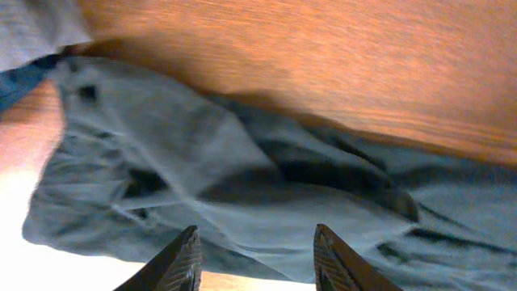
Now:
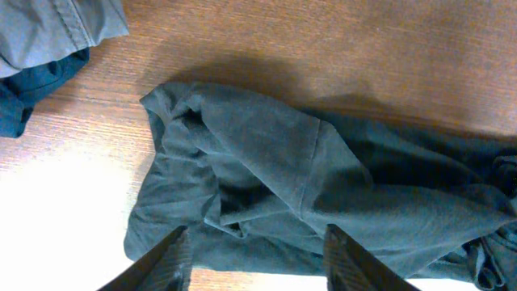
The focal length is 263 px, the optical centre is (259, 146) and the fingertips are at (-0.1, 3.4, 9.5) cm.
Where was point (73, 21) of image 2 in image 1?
[28, 29]
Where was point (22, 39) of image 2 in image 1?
out of view
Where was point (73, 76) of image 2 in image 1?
[38, 84]
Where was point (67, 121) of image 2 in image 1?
[36, 130]
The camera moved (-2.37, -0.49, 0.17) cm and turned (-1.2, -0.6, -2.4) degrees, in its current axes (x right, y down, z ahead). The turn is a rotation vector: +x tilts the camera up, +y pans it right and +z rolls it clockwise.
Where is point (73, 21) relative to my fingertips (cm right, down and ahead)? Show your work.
Same point in image 1: (28, 29)
Lens distortion: small
Corrected for the turn = (28, 29) rotated by (1.2, 0.6, 2.4) degrees = (36, 14)
Shift in x = 36 - 73 = -37 px
Pixels from centre = 36 - 259 = -223 px
Depth = (focal length * move right - pixels from centre * move ahead) / shift = (263 * (-2.37) - (-223) * 0.17) / (-37) = (-623.31 - (-37.91)) / (-37) = -585.4 / (-37) = 15.8 cm
Right of the camera ~ -11.4 cm
Down from the camera ~ -7.6 cm
Offset = (right, down, depth) - fingertips = (-11.4, -7.6, 15.8) - (-0.1, 3.4, 9.5) = (-11.3, -11.0, 6.3) cm
Would closing now pinch that exact spot? no
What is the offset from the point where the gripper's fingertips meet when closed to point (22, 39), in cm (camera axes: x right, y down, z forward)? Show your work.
Same point in image 1: out of view, so can't triangulate
Depth ~ 14.3 cm
Right of the camera ~ -13.1 cm
Down from the camera ~ -5.9 cm
Offset = (right, down, depth) - fingertips = (-13.1, -5.9, 14.3) - (-0.1, 3.4, 9.5) = (-13.0, -9.3, 4.8) cm
Would closing now pinch that exact spot? no
